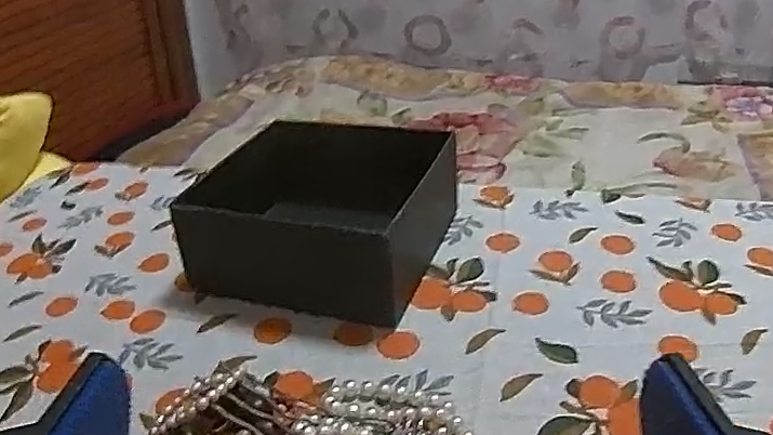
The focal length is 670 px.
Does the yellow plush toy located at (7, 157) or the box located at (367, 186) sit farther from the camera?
The yellow plush toy.
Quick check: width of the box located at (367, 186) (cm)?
About 15.5 cm.
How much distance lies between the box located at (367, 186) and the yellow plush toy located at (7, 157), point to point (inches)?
About 18.5 in.
